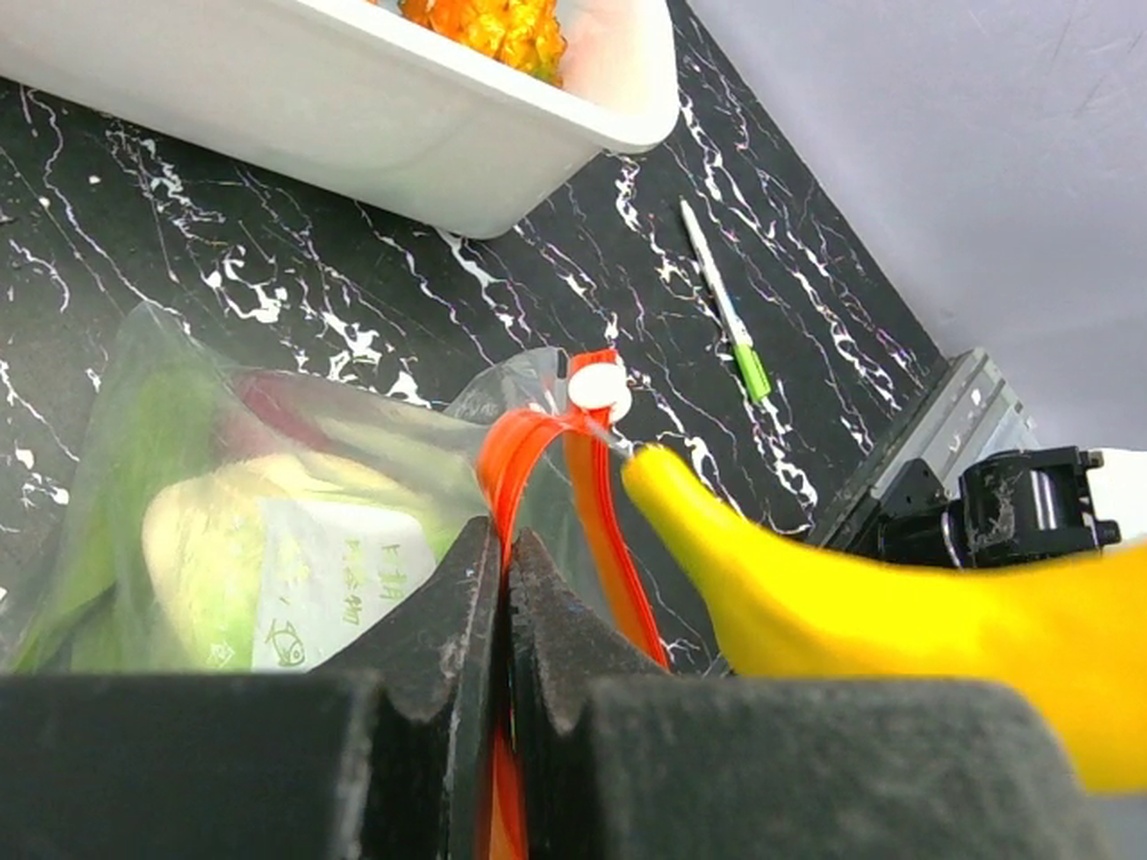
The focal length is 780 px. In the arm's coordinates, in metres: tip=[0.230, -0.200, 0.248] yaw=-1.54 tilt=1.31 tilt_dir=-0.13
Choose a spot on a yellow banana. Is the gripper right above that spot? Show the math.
Yellow banana: pixel (1131, 636)
Going straight down, the gripper lands at: (231, 659)
Offset right in the picture ≈ 0.083 m
Offset up in the picture ≈ -0.022 m (measured in the arm's xy plane; from this camera angle, the point appears above the landing spot)
Picture right, in the arm's axes = (cos(yaw), sin(yaw)) = (cos(-1.54), sin(-1.54)) = (0.031, -1.000)
Picture up, in the arm's axes = (-sin(yaw), cos(yaw)) = (1.000, 0.031)
Move = offset right × picture right + offset up × picture up = 0.083 × (0.031, -1.000) + (-0.022) × (1.000, 0.031) = (-0.019, -0.084) m
New position = tip + move = (0.230, -0.200) + (-0.019, -0.084) = (0.211, -0.284) m
Distance to move = √((-0.019)² + (-0.084)²) = 0.086 m
Lined up (within 0.02 m)? 0.086 ≥ 0.02, so no
